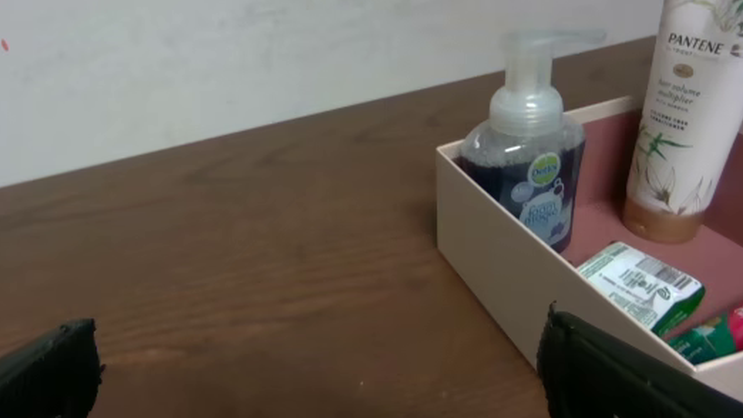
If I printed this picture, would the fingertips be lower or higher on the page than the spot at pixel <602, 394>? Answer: The fingertips are higher in the picture.
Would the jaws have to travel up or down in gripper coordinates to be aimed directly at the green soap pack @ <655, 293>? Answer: Move down.
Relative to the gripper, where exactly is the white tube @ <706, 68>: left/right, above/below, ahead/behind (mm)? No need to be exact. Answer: Move 233mm right, 11mm up and 198mm forward.
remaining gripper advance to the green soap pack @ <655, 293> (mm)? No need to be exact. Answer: 136mm ahead.
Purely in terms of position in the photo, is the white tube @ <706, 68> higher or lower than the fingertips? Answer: In the photo, the white tube @ <706, 68> appears higher than the fingertips.
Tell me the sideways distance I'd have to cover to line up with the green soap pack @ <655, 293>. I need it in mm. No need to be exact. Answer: My estimate is 199mm right.
